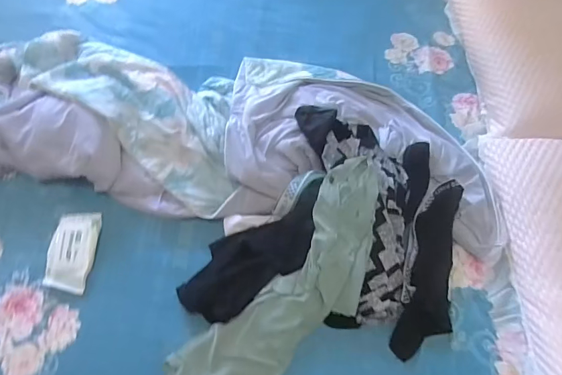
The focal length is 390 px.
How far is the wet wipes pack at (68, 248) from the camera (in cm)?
84.6
